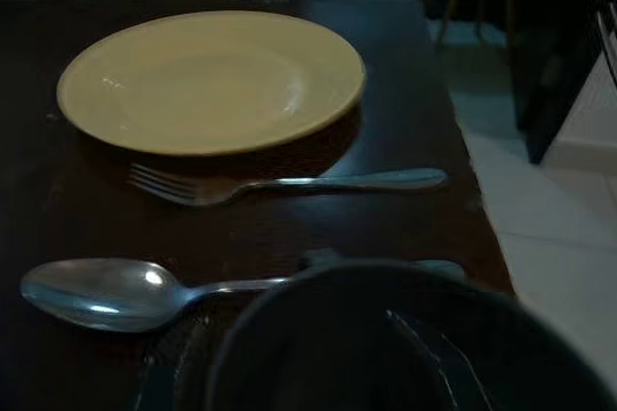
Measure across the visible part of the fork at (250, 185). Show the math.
Real size: about 16.1 cm
Endpoints: (134, 184), (428, 188)
Size in the image = sqrt((428 - 134)^2 + (188 - 184)^2) = 294 px
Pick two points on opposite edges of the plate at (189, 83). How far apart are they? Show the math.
Real size: about 19.4 cm
Endpoints: (58, 83), (363, 83)
Size in the image = 363 - 58 = 305 px
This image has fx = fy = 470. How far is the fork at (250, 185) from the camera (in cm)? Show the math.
Depth = focal length * real size / size in the image = 470 * 16.1 / 294 = 25.7 cm
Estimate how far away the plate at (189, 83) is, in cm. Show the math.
Depth = focal length * real size / size in the image = 470 * 19.4 / 305 = 29.9 cm
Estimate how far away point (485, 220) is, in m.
0.239
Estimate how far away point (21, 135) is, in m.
0.297
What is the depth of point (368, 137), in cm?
28.5
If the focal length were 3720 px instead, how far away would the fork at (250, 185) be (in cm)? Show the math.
Depth = focal length * real size / size in the image = 3720 * 16.1 / 294 = 203.7 cm
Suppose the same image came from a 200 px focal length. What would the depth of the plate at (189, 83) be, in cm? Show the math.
Depth = focal length * real size / size in the image = 200 * 19.4 / 305 = 12.7 cm
